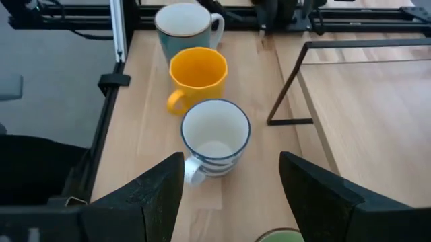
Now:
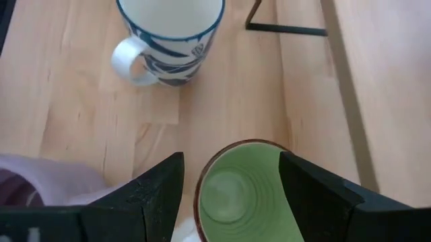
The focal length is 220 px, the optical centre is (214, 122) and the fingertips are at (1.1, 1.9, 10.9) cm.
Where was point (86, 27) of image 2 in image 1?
[152, 138]
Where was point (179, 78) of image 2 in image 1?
[221, 175]
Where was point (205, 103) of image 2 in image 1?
[241, 189]
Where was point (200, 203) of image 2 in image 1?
out of view
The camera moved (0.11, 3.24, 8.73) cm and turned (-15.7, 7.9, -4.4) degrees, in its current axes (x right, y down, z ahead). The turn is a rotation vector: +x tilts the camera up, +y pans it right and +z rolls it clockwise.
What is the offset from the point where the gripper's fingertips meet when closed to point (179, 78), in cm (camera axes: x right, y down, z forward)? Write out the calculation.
Match in image 1: (221, 175)
Lens distortion: small
With the camera's turn undone = (221, 175) rotated by (15.7, -7.9, 4.4) degrees = (189, 113)
Parallax in y = 113 - 78 = 35 px
Pixels from centre = 113 - 122 = -9 px
Depth = (focal length × move down - pixels from centre × move ahead) / parallax = (220 × 3.24 - (-9) × 8.73) / 35 = (712.8 - (-78.57)) / 35 = 791.37 / 35 = 22.6 cm
Right of the camera = (x - centre x) × depth / focal length = (179 - 214) × 22.6 / 220 = -3.6 cm
Down from the camera = (y - centre y) × depth / focal length = (78 - 122) × 22.6 / 220 = -4.5 cm
From the fingertips = (right, down, depth) - fingertips = (-3.6, -4.5, 22.6) - (1.1, 1.9, 10.9) = (-4.7, -6.4, 11.7) cm
If I closed now, would that point be between the fingertips? no
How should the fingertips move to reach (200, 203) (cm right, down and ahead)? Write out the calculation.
Match in image 1: out of view, so can't triangulate
Depth by eye ≈ 13.7 cm
Right of the camera = (x - centre x) × depth / focal length = (200 - 214) × 13.7 / 220 = -0.9 cm
Down from the camera = (y - centre y) × depth / focal length = (203 - 122) × 13.7 / 220 = 5.0 cm
From the fingertips = (right, down, depth) - fingertips = (-0.9, 5.0, 13.7) - (1.1, 1.9, 10.9) = (-2.0, 3.1, 2.8) cm
If I closed now, would that point be between the fingertips? no
